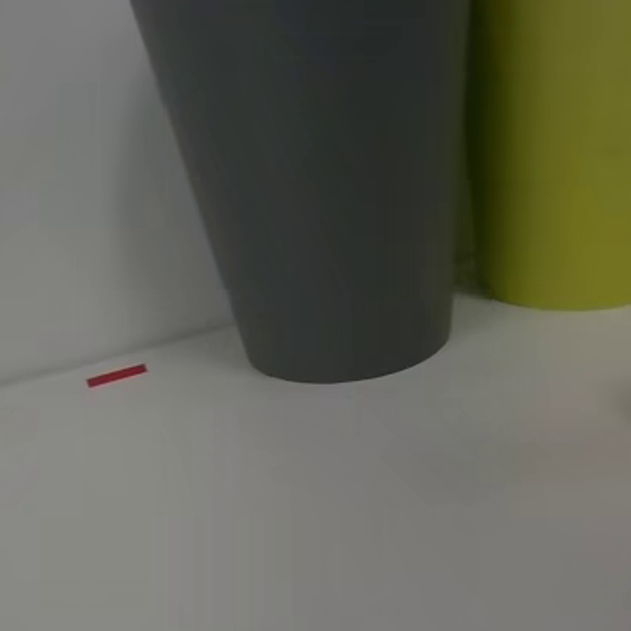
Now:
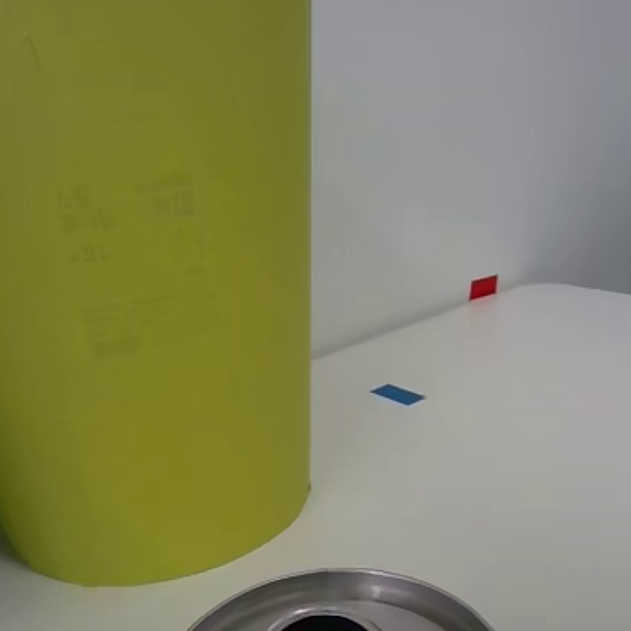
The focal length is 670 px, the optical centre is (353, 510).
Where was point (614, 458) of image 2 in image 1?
out of view
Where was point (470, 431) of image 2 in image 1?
out of view
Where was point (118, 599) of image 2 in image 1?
[566, 315]
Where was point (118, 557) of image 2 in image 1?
[570, 290]
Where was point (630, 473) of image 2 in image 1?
out of view
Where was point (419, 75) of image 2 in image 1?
out of view
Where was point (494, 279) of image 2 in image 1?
out of view
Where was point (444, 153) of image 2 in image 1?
out of view
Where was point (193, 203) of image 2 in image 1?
out of view
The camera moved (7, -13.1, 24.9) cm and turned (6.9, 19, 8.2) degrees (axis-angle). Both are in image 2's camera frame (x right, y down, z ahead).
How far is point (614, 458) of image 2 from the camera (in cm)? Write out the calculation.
Match in image 1: out of view, so can't triangulate
Depth ≈ 36.9 cm
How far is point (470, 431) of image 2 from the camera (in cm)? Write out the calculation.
Match in image 1: out of view, so can't triangulate
Depth ≈ 41.0 cm
